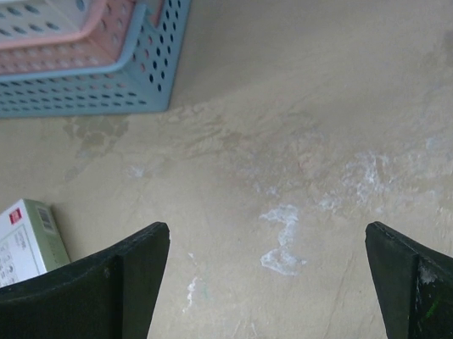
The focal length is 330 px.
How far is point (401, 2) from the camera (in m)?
0.312
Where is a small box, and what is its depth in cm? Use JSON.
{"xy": [29, 249], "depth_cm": 29.4}
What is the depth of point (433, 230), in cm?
25.0
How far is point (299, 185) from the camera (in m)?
0.286
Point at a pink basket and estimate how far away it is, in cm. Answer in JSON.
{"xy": [95, 46], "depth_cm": 24.0}
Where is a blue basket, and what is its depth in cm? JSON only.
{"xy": [134, 86], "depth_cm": 28.9}
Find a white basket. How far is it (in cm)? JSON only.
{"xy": [32, 12], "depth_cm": 21.2}
